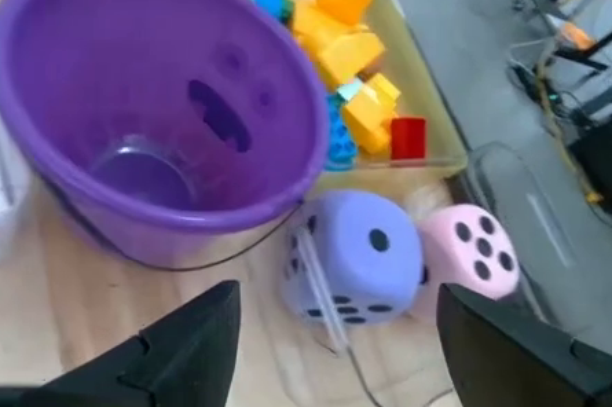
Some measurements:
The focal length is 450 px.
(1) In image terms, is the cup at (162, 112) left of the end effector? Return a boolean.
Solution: true
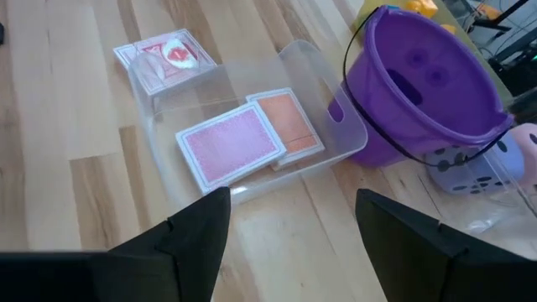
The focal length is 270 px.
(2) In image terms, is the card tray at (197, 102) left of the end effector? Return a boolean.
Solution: true
